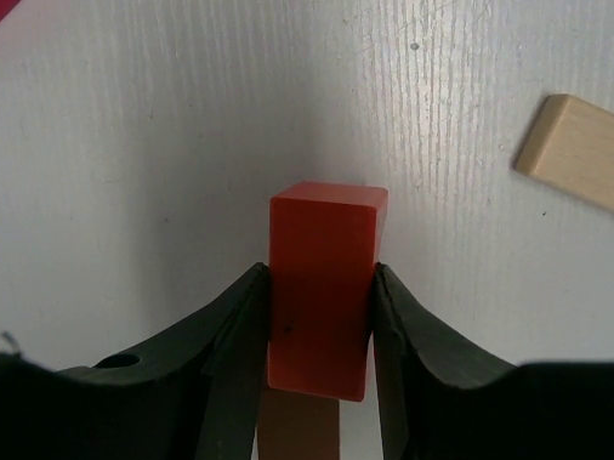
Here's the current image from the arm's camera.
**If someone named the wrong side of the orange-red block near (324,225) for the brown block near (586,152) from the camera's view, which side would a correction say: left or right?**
right

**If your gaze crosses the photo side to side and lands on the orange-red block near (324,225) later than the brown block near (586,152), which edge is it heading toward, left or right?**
left

